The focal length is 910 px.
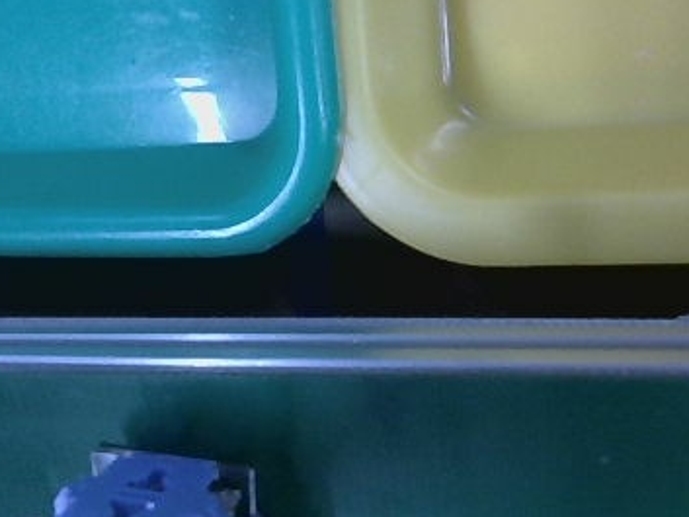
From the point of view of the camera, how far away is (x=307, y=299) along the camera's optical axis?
0.220 metres

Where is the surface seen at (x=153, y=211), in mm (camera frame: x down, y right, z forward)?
(-10, -42, 199)

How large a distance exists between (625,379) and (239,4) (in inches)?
4.73

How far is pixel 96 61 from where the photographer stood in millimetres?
220

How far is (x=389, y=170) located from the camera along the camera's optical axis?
0.182 m

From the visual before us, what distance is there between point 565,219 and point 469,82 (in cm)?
4.3

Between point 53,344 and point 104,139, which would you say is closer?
point 53,344

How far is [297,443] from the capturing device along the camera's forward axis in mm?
162

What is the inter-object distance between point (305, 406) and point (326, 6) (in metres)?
0.076

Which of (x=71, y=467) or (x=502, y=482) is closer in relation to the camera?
(x=502, y=482)

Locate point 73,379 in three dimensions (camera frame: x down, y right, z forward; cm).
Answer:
(2.3, -5.2, 17.1)

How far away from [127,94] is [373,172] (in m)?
0.072

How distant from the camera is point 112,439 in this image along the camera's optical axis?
172 millimetres

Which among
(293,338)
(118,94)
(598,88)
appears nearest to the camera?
(293,338)

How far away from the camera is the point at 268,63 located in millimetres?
208

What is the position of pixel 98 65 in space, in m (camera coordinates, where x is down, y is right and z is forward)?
(-0.046, -0.059, 0.220)

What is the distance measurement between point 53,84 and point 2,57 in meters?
0.015

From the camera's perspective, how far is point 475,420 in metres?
0.151

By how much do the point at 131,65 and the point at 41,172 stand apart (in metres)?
0.035

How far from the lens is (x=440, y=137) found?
192 mm

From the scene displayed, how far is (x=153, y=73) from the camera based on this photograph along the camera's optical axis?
216 mm

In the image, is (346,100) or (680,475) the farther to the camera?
(346,100)

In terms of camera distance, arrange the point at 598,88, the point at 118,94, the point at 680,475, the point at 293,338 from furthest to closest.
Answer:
the point at 118,94, the point at 598,88, the point at 293,338, the point at 680,475
